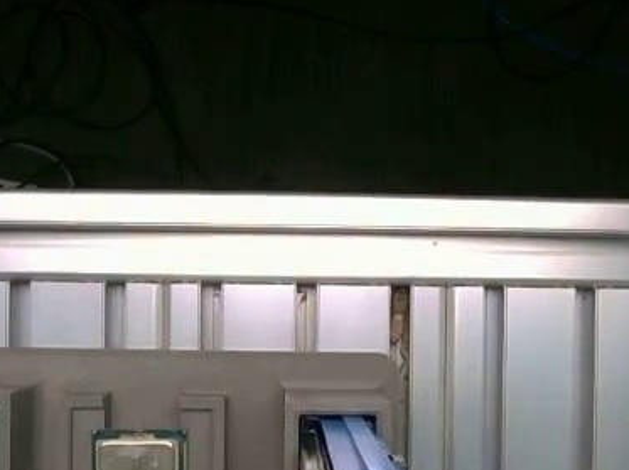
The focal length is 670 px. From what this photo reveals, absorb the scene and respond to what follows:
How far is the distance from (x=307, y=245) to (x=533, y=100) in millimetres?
982

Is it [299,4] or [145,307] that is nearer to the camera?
[145,307]

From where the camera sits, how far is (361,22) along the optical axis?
115.9 centimetres

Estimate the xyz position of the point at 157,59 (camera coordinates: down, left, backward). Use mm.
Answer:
(-289, 261, -1144)

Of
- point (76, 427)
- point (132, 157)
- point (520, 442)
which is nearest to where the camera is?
point (76, 427)

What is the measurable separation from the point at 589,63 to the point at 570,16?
87mm

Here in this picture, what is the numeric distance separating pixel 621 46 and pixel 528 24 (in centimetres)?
16.7

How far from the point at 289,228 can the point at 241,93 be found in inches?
35.28

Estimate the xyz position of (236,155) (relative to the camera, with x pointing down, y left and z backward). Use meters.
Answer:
(-0.130, 0.129, -1.130)

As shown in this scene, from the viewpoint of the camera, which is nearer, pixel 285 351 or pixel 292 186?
pixel 285 351

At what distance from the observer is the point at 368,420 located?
0.785ft

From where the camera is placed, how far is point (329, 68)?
3.772 ft

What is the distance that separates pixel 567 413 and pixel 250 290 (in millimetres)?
145

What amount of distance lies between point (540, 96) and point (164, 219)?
3.326 ft

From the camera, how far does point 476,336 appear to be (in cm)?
28.0

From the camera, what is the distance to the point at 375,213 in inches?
11.16

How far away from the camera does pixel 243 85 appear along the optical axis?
1.143 meters

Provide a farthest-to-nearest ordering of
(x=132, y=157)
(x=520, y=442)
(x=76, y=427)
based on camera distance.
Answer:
(x=132, y=157) > (x=520, y=442) > (x=76, y=427)

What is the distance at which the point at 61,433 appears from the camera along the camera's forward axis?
0.254m

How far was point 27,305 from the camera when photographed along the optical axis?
0.278 metres

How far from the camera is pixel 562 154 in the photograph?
3.783 ft

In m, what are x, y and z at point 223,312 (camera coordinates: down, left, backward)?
(0.033, 0.038, -0.278)
